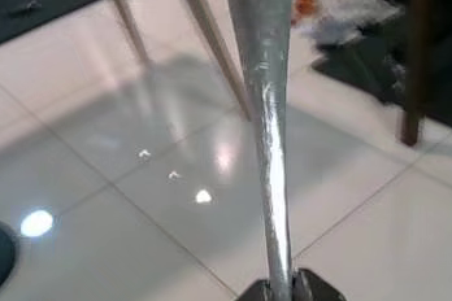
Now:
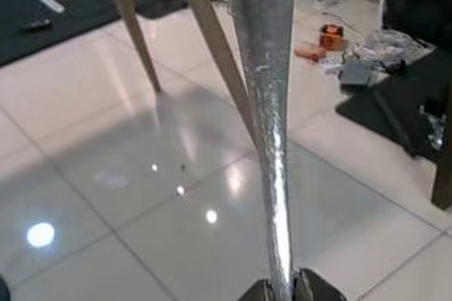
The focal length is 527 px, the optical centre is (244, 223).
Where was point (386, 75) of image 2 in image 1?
[357, 34]
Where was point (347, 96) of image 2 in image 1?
[322, 55]
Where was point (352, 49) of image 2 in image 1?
[326, 12]
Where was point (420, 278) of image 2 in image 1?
[390, 205]
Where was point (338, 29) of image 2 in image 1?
out of view
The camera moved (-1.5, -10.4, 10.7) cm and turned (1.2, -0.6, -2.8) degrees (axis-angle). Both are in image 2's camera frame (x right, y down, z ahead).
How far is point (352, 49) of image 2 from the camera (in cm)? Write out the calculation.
Same point in image 1: (326, 12)
Lens distortion: small
With the camera's turn undone = (326, 12) rotated by (-1.2, 0.6, 2.8) degrees = (341, 29)
Parallax in y = 29 - 49 = -20 px
Pixels from centre = 29 - 223 = -194 px
Depth = (focal length * move down - pixels from centre * move ahead) / parallax = (527 * (-10.4) - (-194) * 10.7) / (-20) = (-5480.8 - (-2075.8)) / (-20) = -3405 / (-20) = 170.2 cm
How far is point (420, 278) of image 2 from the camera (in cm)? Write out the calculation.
Same point in image 1: (390, 205)
Lens distortion: small
With the camera's turn undone = (390, 205) rotated by (-1.2, 0.6, 2.8) degrees = (396, 223)
Parallax in y = 223 - 278 = -55 px
Pixels from centre = 223 - 223 = 0 px
Depth = (focal length * move down - pixels from centre * move ahead) / parallax = (527 * (-10.4) - 0 * 10.7) / (-55) = (-5480.8 - 0) / (-55) = -5480.8 / (-55) = 99.7 cm
